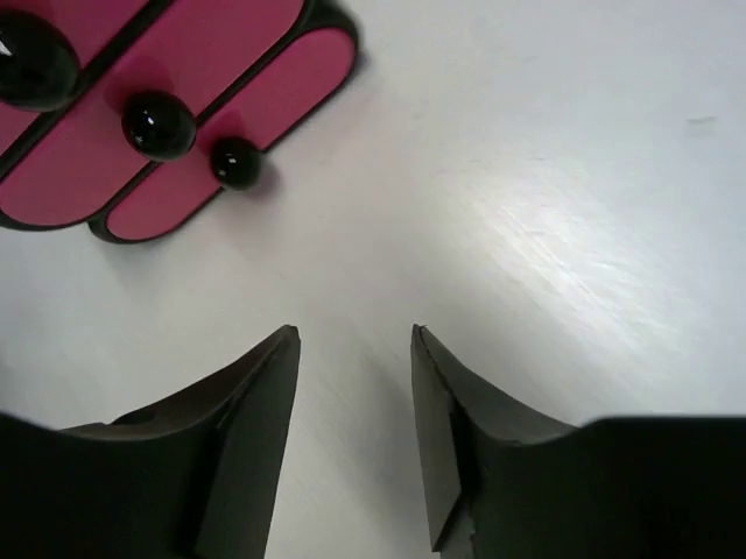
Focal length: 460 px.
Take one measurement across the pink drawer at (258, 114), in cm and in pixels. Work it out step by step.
Actual size: about 17.9 cm
Edges: (118, 240), (348, 35)
Size in pixels = sqrt((348 - 118)^2 + (240 - 35)^2) = 308 px
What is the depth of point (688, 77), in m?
0.214
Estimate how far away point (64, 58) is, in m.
0.142
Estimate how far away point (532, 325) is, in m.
0.234
